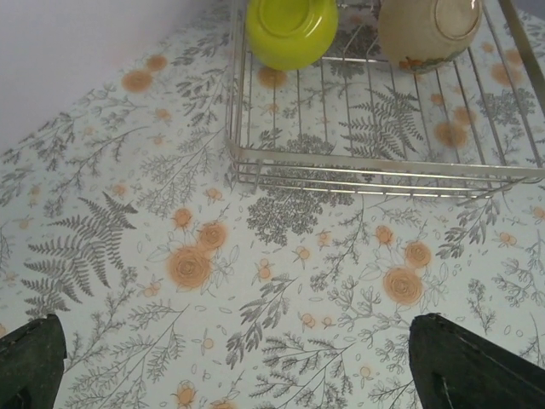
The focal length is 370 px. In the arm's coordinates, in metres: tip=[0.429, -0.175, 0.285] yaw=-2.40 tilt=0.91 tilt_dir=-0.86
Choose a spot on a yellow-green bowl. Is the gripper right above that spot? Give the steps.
Yellow-green bowl: at (290, 25)
Where the gripper would land: (228, 377)
Error right in the picture ≈ 0.071 m
Error up in the picture ≈ 0.350 m
Picture right, in the arm's axes = (cos(yaw), sin(yaw)) = (cos(-2.40), sin(-2.40)) = (-0.737, -0.675)
Picture up, in the arm's axes = (-sin(yaw), cos(yaw)) = (0.675, -0.737)
Move = error right × picture right + error up × picture up = 0.071 × (-0.737, -0.675) + 0.350 × (0.675, -0.737) = (0.184, -0.306) m
Target = tip + move = (0.429, -0.175) + (0.184, -0.306) = (0.613, -0.481) m
Distance to move = √(0.184² + (-0.306)²) = 0.357 m
Lined up (within 0.02 m)? 0.357 ≥ 0.02, so no
